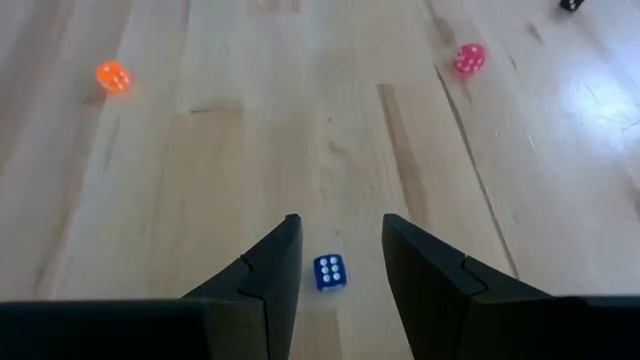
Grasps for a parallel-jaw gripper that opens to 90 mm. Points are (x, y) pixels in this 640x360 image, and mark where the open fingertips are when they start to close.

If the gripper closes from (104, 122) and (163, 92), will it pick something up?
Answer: No

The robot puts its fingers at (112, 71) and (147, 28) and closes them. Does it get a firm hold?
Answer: No

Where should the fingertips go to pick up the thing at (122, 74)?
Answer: [[87, 96], [144, 67]]

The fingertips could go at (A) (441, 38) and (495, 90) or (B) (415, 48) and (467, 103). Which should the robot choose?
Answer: A

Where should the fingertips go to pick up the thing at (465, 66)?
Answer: [[440, 52], [496, 73]]

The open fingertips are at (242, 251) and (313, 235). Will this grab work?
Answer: No

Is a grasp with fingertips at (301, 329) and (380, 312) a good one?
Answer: No

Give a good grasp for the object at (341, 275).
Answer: [[292, 283], [365, 264]]

